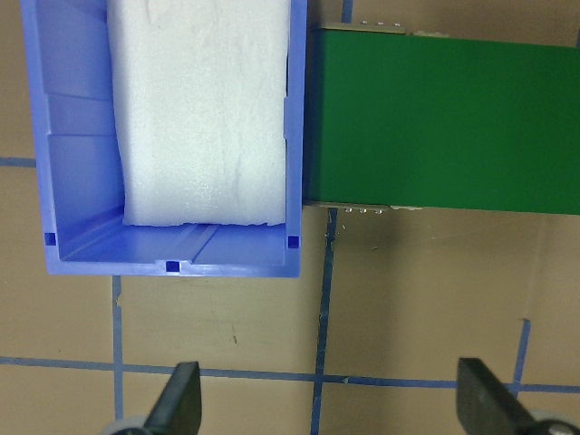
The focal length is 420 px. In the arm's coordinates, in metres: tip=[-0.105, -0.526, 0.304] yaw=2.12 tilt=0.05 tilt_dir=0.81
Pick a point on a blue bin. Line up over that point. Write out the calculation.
Blue bin: pixel (87, 239)
Going straight down, the gripper lands at: (302, 226)
Gap right in the picture ≈ -0.191 m
Gap up in the picture ≈ 0.010 m, after correcting for the viewing angle (in raw pixels, the point is below the landing spot)
Picture right, in the arm's axes = (cos(yaw), sin(yaw)) = (cos(2.12), sin(2.12)) = (-0.522, 0.853)
Picture up, in the arm's axes = (-sin(yaw), cos(yaw)) = (-0.853, -0.522)
Move = gap right × picture right + gap up × picture up = -0.191 × (-0.522, 0.853) + 0.010 × (-0.853, -0.522) = (0.091, -0.168) m
Goal = tip + move = (-0.105, -0.526) + (0.091, -0.168) = (-0.014, -0.694) m
Length of the move = √(0.091² + (-0.168)²) = 0.191 m
Lined up to begin with (within 0.02 m)? 0.191 ≥ 0.02, so no
